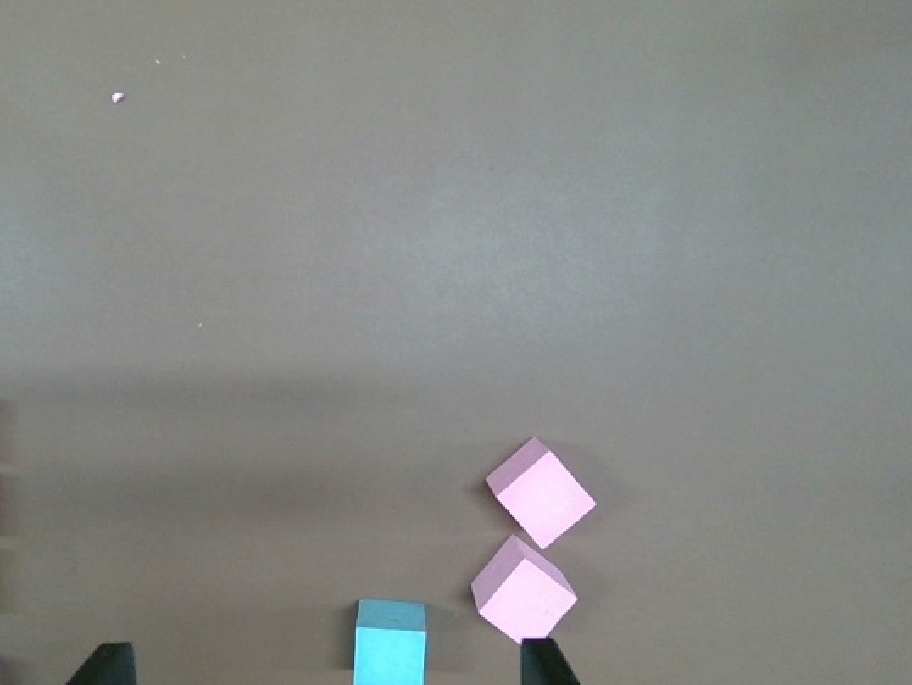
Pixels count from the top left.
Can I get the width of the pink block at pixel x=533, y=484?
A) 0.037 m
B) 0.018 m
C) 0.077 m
C
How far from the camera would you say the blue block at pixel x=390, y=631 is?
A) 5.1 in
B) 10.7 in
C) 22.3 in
C
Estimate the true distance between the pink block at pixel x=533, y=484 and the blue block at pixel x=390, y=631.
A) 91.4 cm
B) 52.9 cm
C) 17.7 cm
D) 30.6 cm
C
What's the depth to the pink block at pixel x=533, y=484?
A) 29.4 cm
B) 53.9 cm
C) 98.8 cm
B
